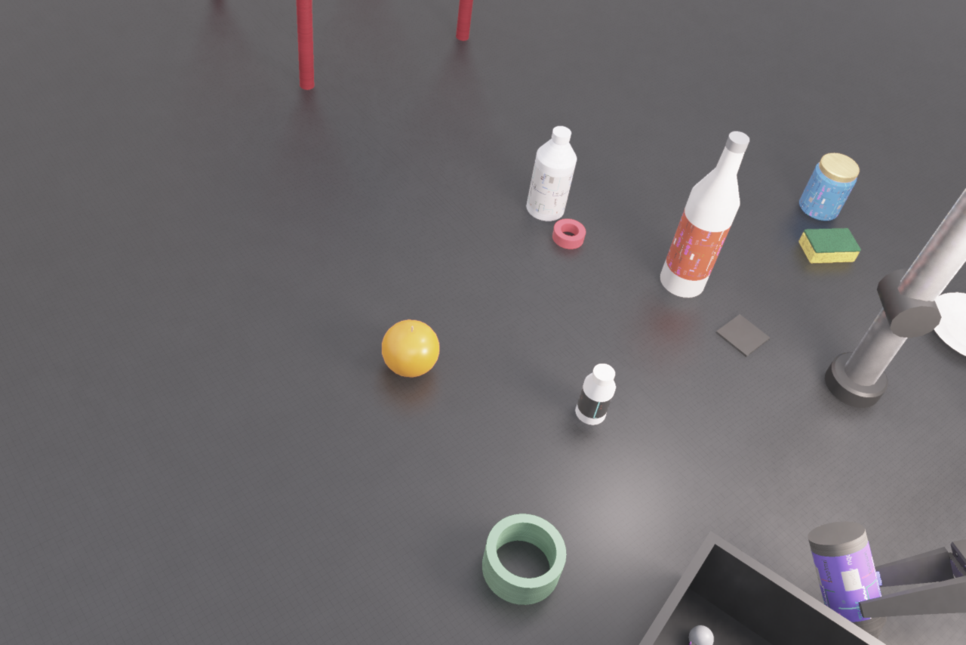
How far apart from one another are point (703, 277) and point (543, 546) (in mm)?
559

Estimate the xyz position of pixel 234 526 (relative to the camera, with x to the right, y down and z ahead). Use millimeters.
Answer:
(-316, 259, 1169)

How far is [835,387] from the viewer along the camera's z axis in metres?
1.413

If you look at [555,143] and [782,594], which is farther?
[555,143]

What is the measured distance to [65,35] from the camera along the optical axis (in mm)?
1818

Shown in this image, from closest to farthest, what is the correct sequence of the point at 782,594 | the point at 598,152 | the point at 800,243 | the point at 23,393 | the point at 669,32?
the point at 782,594, the point at 23,393, the point at 800,243, the point at 598,152, the point at 669,32

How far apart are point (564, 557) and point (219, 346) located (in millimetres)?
593

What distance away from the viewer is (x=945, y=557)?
1.117m

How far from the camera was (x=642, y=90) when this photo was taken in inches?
75.67

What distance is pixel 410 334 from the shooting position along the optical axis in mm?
1310

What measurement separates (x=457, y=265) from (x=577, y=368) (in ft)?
0.900

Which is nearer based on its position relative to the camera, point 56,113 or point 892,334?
point 892,334

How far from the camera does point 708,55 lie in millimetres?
2042

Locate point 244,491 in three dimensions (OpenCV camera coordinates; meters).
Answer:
(-0.312, 0.221, 1.203)

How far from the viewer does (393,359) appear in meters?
1.311

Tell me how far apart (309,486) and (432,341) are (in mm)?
267

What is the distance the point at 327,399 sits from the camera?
1314 millimetres
